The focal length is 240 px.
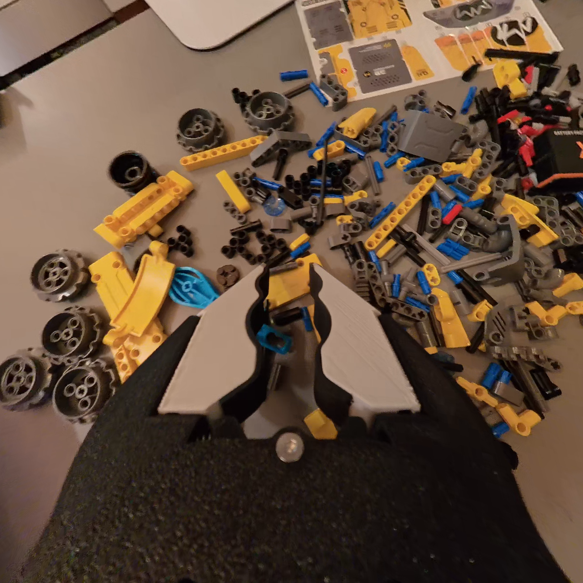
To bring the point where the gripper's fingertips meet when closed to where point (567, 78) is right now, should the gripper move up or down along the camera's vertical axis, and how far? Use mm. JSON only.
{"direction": "up", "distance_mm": 150}

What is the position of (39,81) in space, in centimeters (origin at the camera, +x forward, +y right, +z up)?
(23.4, -24.1, 20.0)

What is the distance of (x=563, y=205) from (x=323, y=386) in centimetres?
21.5

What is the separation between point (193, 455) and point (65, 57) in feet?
1.24

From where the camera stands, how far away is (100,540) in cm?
4.0

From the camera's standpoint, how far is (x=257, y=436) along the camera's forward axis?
0.498 ft

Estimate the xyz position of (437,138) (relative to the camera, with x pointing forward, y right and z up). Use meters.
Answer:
(0.170, 0.102, 0.106)

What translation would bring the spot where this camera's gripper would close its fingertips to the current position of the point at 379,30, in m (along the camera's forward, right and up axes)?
(0.063, 0.077, 0.216)

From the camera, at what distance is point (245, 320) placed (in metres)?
0.09

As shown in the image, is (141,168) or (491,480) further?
(141,168)

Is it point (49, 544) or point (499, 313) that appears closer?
point (49, 544)

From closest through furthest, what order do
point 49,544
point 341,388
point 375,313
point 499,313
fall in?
point 49,544, point 341,388, point 375,313, point 499,313

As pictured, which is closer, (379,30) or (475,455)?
(475,455)

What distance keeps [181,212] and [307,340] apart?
138 millimetres

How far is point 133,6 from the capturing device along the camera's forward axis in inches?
9.96

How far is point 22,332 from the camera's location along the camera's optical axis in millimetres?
178

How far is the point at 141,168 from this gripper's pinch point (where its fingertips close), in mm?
148

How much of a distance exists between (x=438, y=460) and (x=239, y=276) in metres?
0.15

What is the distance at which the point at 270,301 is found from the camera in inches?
6.40

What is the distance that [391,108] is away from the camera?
19.1 centimetres

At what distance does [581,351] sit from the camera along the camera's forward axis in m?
0.15

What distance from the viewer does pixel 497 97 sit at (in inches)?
7.33

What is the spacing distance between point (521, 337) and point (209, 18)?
365 millimetres

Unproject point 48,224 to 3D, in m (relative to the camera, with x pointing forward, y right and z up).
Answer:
(0.197, -0.196, 0.054)

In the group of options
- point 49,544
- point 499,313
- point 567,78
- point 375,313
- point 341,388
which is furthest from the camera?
point 567,78

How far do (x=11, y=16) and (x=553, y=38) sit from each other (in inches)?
20.40

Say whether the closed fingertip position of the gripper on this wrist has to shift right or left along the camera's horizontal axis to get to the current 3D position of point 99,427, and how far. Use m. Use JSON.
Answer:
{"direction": "left", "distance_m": 0.046}
